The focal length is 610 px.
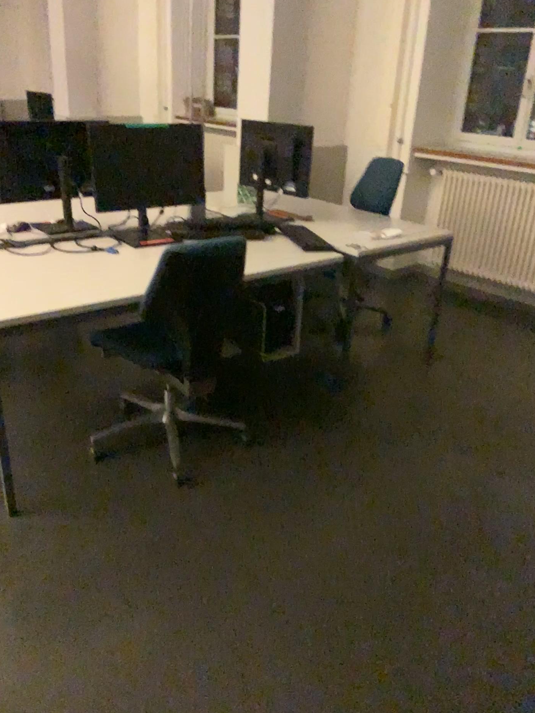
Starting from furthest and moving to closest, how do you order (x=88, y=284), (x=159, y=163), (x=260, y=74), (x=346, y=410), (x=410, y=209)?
1. (x=410, y=209)
2. (x=260, y=74)
3. (x=346, y=410)
4. (x=159, y=163)
5. (x=88, y=284)

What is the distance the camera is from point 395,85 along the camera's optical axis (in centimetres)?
455

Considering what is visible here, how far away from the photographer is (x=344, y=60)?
15.1ft

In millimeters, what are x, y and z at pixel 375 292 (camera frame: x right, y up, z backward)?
(821, 482, -4628)

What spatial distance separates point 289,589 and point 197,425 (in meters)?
1.00

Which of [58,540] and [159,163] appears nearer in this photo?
[58,540]

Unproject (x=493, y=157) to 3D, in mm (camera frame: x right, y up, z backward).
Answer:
(1657, 1457, -4453)

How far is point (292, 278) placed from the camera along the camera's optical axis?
3.04m

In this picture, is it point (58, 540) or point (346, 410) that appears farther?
point (346, 410)

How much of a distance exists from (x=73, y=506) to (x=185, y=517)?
41 centimetres

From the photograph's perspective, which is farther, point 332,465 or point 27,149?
point 27,149

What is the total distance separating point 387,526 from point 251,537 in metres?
0.49

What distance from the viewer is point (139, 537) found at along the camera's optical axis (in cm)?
210

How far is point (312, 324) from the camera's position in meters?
3.45

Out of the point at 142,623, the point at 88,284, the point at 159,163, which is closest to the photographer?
the point at 142,623

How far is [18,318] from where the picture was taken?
195cm

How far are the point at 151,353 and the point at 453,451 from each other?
138 centimetres

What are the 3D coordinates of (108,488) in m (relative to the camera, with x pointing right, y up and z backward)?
(-0.61, -0.50, -2.33)

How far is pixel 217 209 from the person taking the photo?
353cm

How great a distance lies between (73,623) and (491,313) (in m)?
3.53

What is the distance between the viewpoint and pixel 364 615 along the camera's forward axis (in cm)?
184

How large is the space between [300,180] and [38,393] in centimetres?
177

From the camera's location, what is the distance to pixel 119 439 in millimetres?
2577
